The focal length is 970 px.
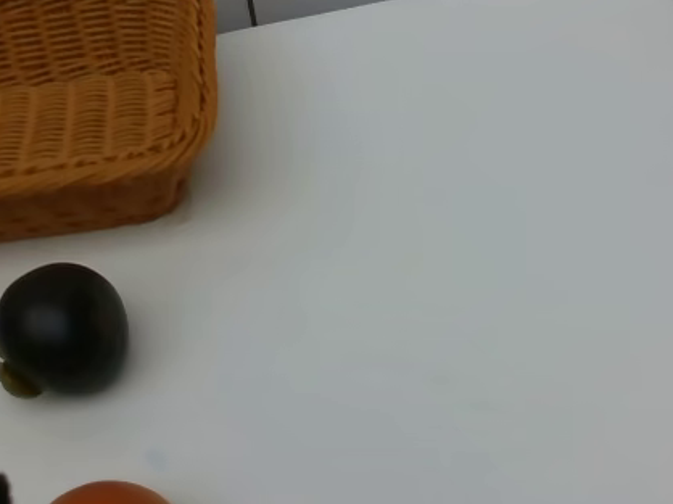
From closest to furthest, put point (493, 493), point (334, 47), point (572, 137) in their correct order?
point (493, 493), point (572, 137), point (334, 47)

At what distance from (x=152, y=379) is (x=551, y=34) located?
13.07 inches

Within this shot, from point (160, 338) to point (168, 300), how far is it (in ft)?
0.082

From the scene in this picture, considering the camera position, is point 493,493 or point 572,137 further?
point 572,137

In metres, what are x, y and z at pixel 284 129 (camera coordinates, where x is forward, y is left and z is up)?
(0.580, 0.031, 0.073)

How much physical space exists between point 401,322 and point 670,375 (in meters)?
0.124

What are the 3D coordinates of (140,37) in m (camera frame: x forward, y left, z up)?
(0.612, 0.123, 0.134)

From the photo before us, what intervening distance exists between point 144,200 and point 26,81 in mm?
169

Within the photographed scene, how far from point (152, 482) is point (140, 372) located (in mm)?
62

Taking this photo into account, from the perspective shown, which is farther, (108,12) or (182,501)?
(108,12)

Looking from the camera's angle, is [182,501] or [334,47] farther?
[334,47]

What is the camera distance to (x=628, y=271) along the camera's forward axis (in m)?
0.479

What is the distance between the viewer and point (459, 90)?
58.7cm

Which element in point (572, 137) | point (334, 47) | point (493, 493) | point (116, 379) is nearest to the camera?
point (493, 493)

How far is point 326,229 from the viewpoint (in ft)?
1.707

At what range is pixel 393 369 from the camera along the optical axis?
45.4 centimetres

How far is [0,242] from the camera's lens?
1.765 feet

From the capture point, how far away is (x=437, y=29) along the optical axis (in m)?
0.630

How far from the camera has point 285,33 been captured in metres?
0.646

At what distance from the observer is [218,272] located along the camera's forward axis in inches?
19.98

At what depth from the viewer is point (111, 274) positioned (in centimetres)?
51.5

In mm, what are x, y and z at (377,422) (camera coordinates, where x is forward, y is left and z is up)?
(436, -18, -77)

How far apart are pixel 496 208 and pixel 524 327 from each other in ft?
0.266
